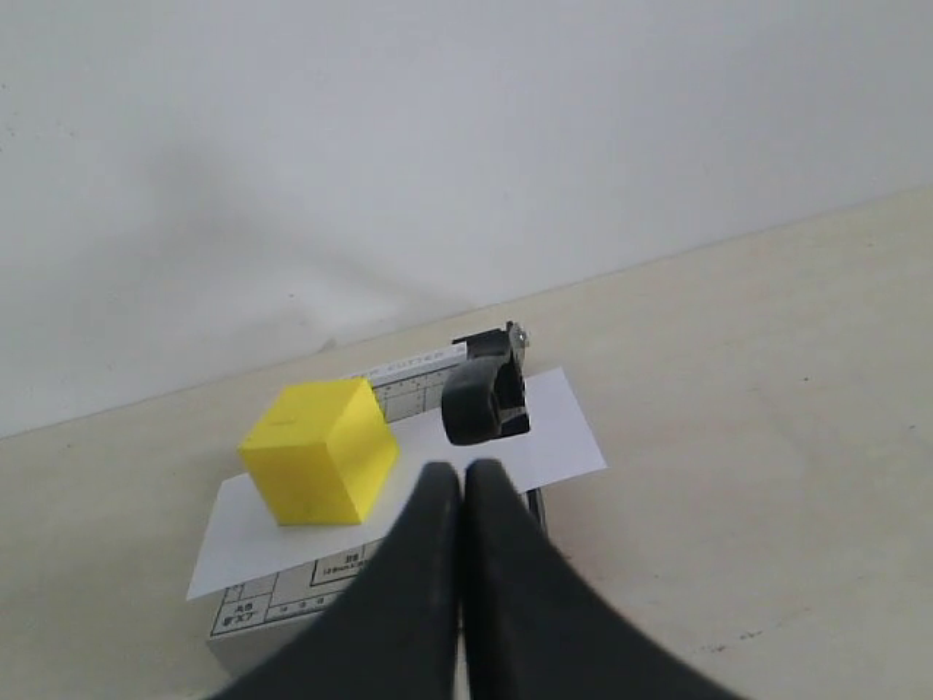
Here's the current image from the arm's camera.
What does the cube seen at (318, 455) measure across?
about 9 centimeters

